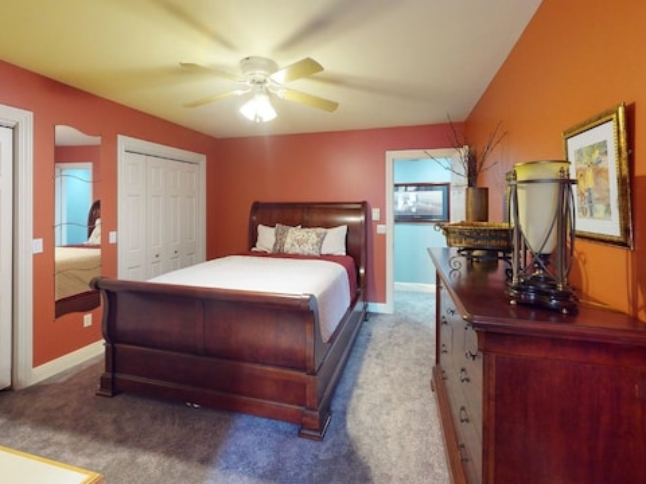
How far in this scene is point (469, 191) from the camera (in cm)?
236

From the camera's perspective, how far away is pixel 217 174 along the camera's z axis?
5085mm

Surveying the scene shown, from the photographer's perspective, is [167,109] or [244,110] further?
[167,109]

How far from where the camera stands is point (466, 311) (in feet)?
3.46

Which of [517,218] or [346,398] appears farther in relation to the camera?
[346,398]

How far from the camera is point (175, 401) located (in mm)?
2344

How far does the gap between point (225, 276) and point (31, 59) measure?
2068 mm

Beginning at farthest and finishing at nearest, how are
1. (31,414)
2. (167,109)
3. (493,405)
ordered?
1. (167,109)
2. (31,414)
3. (493,405)

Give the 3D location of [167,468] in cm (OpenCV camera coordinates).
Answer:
(-80, 117, 178)

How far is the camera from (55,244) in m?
2.89

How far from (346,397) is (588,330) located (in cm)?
188

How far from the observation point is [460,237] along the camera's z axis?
1.77 meters

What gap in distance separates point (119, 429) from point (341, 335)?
1.59m

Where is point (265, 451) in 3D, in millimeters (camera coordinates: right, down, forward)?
(-319, 1169, 1919)

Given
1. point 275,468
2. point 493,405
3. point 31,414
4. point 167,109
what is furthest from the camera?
point 167,109

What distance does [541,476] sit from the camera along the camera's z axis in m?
1.00

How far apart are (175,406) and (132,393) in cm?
34

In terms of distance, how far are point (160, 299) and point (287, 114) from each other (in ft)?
8.07

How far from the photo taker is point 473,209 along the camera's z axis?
2339 millimetres

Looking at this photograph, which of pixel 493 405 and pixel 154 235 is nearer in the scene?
pixel 493 405

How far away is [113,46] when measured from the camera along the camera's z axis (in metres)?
2.29

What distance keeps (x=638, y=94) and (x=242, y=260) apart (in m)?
3.25

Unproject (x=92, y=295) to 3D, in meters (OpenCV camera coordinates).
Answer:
(-2.18, 0.50, 3.26)
